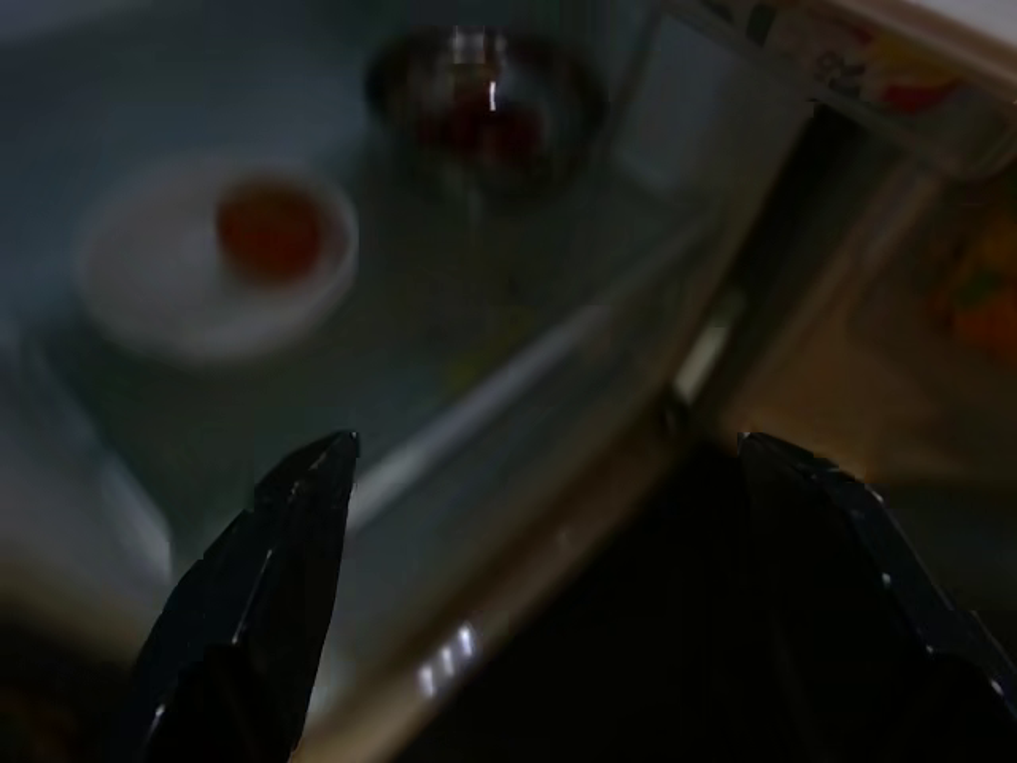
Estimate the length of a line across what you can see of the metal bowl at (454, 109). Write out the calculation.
Physical size ≈ 17.4 cm
Edge pixels: (367, 97), (598, 130)
Size in the image = sqrt((598 - 367)^2 + (130 - 97)^2) = 233 px
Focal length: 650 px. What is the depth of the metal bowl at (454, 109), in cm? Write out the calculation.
Distance from the camera = focal length * physical size / size in the image = 650 * 17.4 / 233 = 48.5 cm
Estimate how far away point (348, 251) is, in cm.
41.8
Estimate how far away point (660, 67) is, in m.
0.497
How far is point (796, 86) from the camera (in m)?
0.445
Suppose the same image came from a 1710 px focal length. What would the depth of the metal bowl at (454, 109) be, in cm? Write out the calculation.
Distance from the camera = focal length * physical size / size in the image = 1710 * 17.4 / 233 = 127.7 cm
